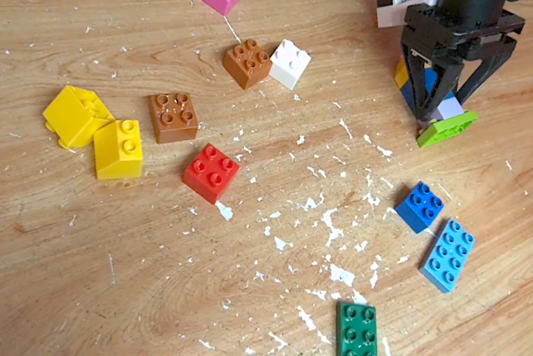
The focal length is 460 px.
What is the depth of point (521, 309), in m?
0.44
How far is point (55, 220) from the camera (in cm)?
32.3
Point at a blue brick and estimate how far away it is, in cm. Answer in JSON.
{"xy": [446, 259], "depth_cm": 41.8}
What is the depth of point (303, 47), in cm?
47.1
